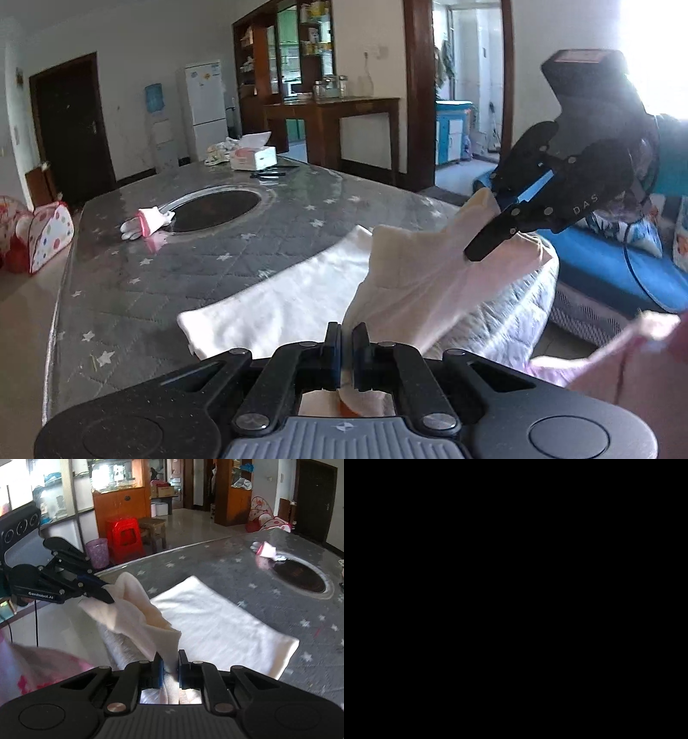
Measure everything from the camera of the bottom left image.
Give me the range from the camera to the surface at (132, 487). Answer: Approximately 193.5 centimeters.
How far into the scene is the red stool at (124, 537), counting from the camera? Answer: Approximately 185.8 centimeters.
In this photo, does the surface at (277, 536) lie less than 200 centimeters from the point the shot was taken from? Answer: Yes.
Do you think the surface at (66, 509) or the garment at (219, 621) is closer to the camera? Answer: The garment at (219, 621).
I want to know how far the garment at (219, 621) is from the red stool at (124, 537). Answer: Approximately 178.5 centimeters.
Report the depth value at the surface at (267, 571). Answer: Approximately 50.9 centimeters.
